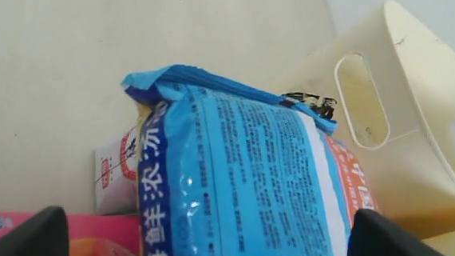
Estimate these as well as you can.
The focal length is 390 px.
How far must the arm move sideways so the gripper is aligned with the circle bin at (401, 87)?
Best guess: 5.2 in to the right.
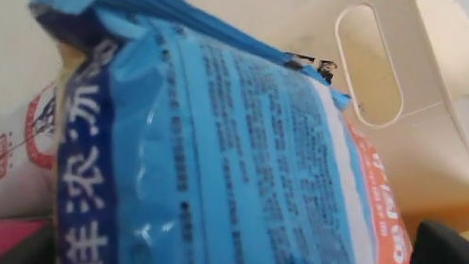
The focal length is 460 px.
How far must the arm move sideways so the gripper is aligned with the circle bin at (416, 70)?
Best guess: 3.6 in to the right.
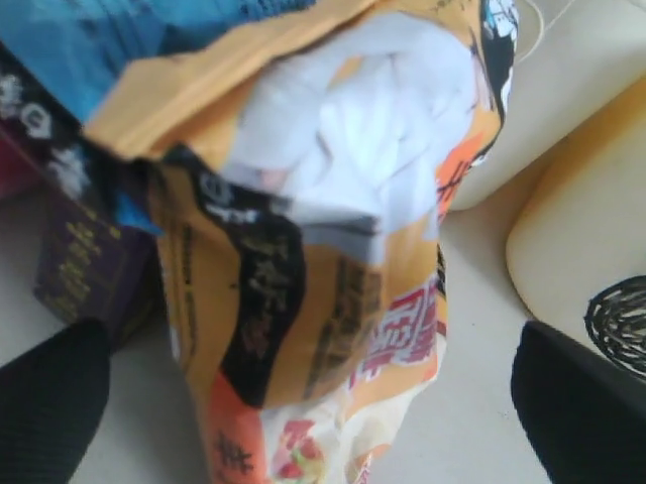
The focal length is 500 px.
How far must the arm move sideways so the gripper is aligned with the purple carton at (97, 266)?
Best guess: 2.3 in to the left.
